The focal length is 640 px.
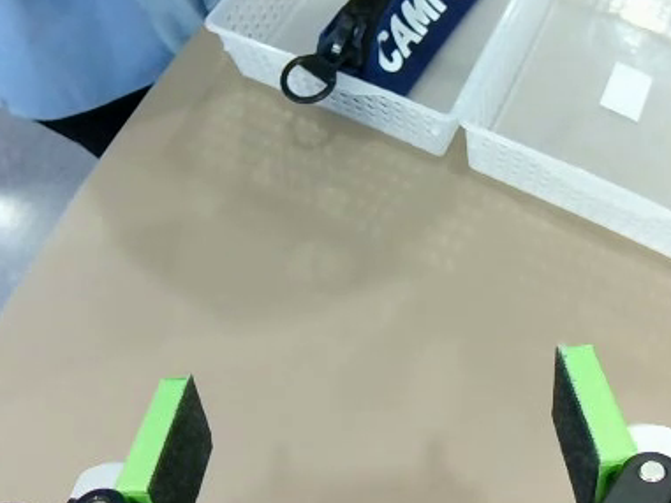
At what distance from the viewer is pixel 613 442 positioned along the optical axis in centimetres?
10.1

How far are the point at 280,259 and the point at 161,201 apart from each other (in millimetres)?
115

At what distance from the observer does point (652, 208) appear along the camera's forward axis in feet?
1.263

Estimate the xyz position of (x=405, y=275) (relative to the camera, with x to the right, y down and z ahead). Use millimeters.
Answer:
(51, 18, 464)

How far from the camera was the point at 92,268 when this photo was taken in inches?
19.43

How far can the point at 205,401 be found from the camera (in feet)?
1.472

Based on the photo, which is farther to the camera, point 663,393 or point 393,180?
point 393,180

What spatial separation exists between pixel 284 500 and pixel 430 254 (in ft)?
0.674

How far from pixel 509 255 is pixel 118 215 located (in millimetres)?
312

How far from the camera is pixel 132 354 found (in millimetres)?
466

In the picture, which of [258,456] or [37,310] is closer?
[258,456]

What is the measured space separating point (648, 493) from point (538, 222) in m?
0.400

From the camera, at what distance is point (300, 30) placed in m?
0.547

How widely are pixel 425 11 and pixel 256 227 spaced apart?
0.229m

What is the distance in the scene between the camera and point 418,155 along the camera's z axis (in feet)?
1.627

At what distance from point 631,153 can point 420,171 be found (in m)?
0.174

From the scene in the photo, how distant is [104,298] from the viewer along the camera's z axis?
483 mm

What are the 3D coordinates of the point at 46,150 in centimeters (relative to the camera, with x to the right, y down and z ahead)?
(-82.3, -27.8, 167.9)

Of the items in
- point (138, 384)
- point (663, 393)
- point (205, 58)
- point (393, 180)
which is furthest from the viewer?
point (205, 58)

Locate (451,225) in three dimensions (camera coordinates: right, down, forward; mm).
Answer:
(87, -19, 473)

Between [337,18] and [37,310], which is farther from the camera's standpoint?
[37,310]

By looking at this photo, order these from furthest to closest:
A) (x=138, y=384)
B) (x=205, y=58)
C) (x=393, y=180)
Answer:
(x=205, y=58), (x=393, y=180), (x=138, y=384)

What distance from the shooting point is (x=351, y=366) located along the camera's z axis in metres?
0.446
